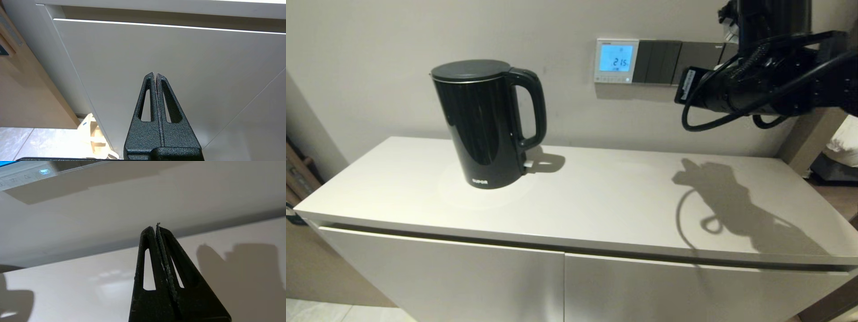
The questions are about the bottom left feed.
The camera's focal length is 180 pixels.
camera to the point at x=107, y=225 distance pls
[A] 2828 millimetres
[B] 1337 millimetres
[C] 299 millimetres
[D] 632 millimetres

[C]

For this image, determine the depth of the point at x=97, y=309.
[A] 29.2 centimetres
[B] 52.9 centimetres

[A]

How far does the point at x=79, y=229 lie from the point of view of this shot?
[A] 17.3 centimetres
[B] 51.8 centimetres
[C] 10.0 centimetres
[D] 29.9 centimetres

[D]

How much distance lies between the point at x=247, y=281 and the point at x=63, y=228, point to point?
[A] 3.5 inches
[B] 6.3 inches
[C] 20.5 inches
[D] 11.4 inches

[D]

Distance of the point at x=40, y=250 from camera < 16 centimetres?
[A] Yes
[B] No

[B]

